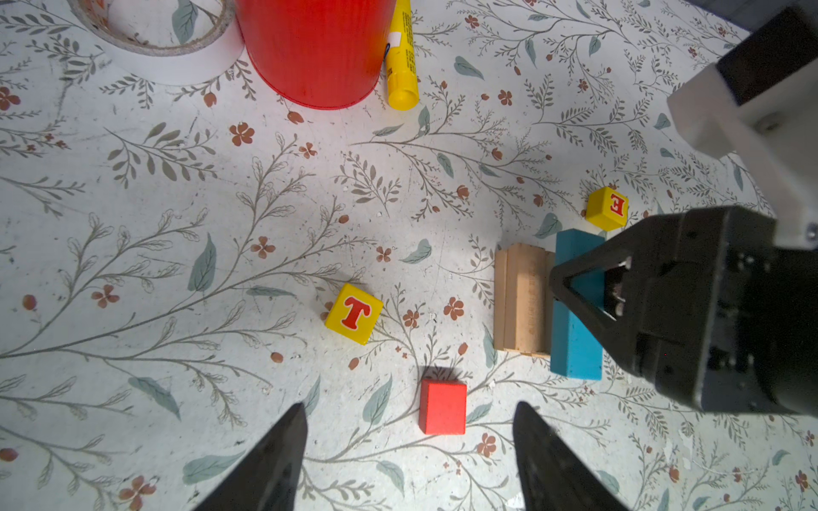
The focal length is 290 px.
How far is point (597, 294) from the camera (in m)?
0.19
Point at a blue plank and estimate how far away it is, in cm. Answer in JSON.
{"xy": [575, 346], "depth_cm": 18.1}
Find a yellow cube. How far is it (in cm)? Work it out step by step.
Location: (356, 309)
Opposite edges: (334, 304), (375, 324)
Span in the image = √((375 − 334)² + (324 − 304)²) = 46 px
True span ≈ 2.9 cm
Distance from the camera = focal length × true span ÷ span in the image = 290 × 2.9 ÷ 46 = 18.3 cm
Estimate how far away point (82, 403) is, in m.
0.16
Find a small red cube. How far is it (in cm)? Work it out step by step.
Location: (441, 394)
Opposite edges: (420, 406), (466, 408)
Span in the image = √((466 − 420)² + (408 − 406)²) = 46 px
True span ≈ 3.2 cm
Distance from the camera = focal length × true span ÷ span in the image = 290 × 3.2 ÷ 46 = 20.2 cm
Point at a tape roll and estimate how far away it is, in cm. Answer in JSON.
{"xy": [183, 64], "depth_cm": 18.8}
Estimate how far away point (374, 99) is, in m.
0.24
